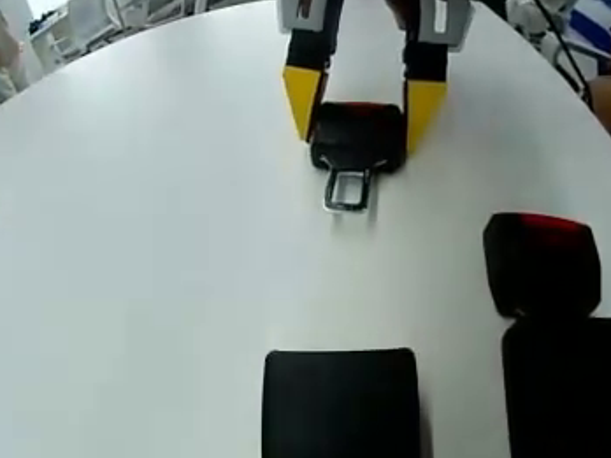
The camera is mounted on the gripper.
Query: pixel column 86, row 90 further from lens than pixel column 450, row 444
Result: yes
Query: Can you tell how far pixel column 32, row 213 is from the camera?
Result: approx. 10.1 inches
Query: how far past pixel column 599, row 322 is pixel column 346, row 220, depth-wise
Result: approx. 3.3 inches
Query: Depth estimate for pixel column 223, row 255, please.
Result: approx. 7.6 inches
Query: Tell me how far into the scene pixel column 546, row 174 sits, measured from the camera.
Result: approx. 8.2 inches
